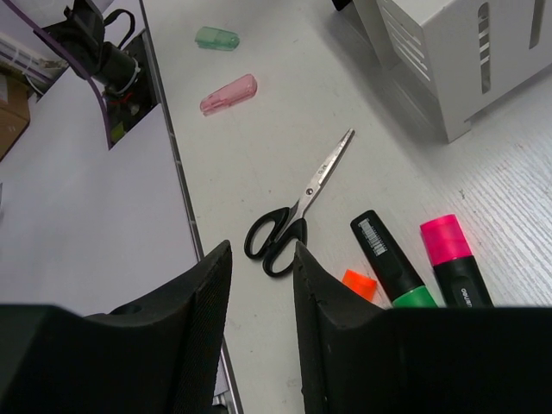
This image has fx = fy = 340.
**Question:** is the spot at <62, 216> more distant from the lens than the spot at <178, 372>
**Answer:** Yes.

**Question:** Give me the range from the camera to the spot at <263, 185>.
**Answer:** 36.1 centimeters.

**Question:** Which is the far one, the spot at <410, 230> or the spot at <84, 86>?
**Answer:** The spot at <84, 86>.

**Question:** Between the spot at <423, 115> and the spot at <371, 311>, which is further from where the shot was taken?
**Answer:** The spot at <423, 115>.

